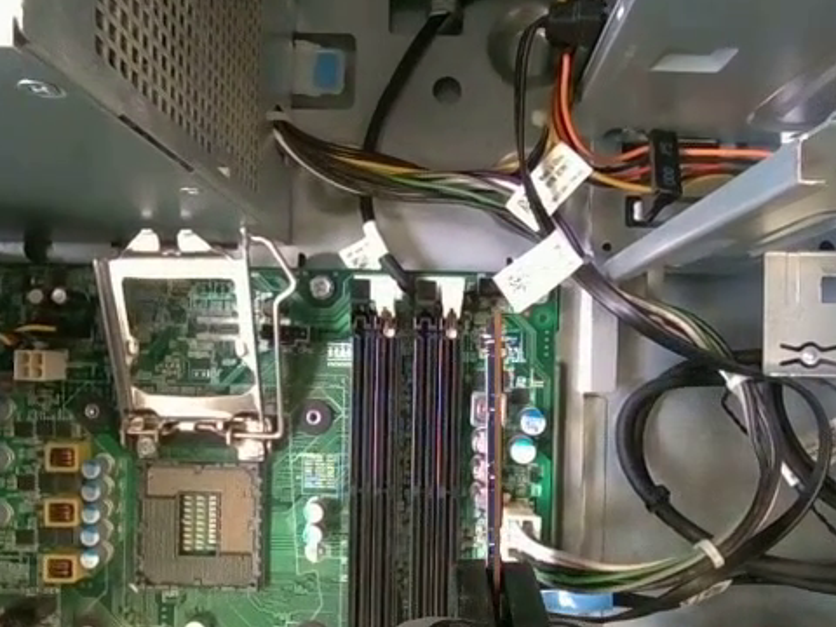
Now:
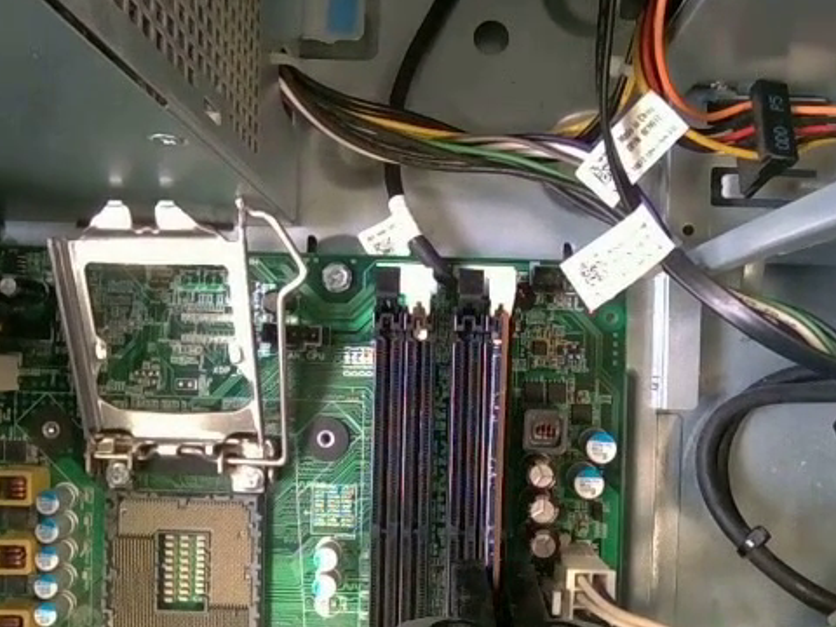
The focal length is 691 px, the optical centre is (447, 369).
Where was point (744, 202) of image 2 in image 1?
[648, 224]
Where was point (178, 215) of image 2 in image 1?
[195, 240]
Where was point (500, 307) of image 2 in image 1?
[451, 310]
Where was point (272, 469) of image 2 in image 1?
[270, 441]
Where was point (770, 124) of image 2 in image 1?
[660, 165]
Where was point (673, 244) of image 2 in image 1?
[582, 260]
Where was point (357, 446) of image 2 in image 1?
[339, 423]
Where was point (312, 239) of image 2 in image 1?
[302, 256]
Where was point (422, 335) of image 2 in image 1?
[390, 333]
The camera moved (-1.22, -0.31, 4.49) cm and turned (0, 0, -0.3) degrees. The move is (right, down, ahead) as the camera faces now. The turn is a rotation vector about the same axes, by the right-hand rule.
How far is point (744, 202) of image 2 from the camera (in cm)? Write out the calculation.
In image 1: (648, 224)
Lens distortion: small
Corrected for the turn = (648, 224) rotated by (0, 0, 0.3) degrees = (649, 225)
Parallax in x = 649 - 744 = -95 px
Pixels from centre = 649 - 447 = 202 px
Depth = (focal length * move right - pixels from centre * move ahead) / parallax = (691 * (-1.22) - 202 * 4.49) / (-95) = (-843.02 - 906.98) / (-95) = -1750 / (-95) = 18.4 cm
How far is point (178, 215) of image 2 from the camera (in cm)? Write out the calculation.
In image 1: (195, 240)
Lens distortion: small
Corrected for the turn = (195, 240) rotated by (0, 0, 0.3) degrees = (196, 239)
Parallax in y = 239 - 215 = 24 px
Pixels from centre = 239 - 369 = -130 px
Depth = (focal length * move down - pixels from centre * move ahead) / parallax = (691 * (-0.31) - (-130) * 4.49) / 24 = (-214.21 - (-583.7)) / 24 = 369.49 / 24 = 15.4 cm
